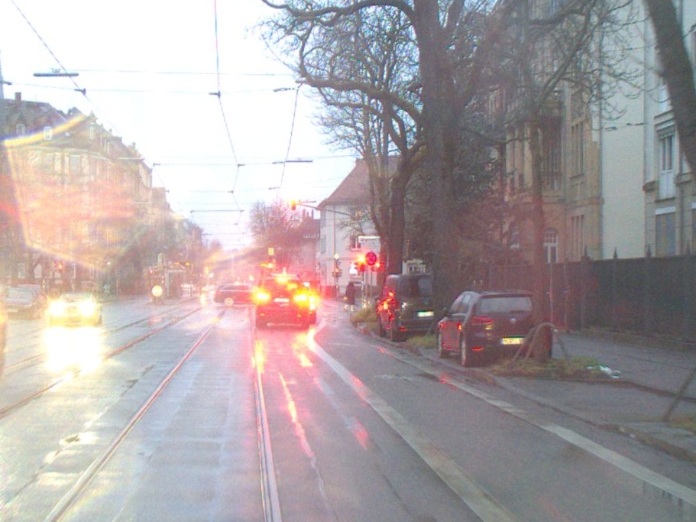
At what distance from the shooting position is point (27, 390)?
1715cm

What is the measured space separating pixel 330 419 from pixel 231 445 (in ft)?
8.62

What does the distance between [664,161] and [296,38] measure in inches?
681

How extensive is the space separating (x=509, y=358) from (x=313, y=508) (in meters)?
14.4

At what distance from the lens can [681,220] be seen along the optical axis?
142 ft

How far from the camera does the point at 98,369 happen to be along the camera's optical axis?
2147cm

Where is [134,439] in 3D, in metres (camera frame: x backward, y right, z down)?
(-11.90, -2.08, 1.66)

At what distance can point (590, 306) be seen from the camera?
111 feet

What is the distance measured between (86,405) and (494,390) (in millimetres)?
6668

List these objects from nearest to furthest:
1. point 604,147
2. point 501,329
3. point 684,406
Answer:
1. point 684,406
2. point 501,329
3. point 604,147

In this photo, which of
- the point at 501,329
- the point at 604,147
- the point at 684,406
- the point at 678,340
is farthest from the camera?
the point at 604,147

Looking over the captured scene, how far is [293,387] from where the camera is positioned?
17438 mm

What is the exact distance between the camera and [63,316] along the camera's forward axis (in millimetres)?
44666

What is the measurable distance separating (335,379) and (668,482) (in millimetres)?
10183

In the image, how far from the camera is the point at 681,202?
43.4m

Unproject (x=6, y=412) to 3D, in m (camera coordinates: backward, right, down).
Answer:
(-14.38, -4.04, 1.70)

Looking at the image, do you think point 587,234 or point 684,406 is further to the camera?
point 587,234

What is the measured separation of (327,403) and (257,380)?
3739 millimetres

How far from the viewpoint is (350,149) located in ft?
183

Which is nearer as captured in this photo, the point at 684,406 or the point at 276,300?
the point at 684,406

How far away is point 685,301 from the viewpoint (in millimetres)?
26523

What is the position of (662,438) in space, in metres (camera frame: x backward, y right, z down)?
(-12.47, 3.13, 1.69)
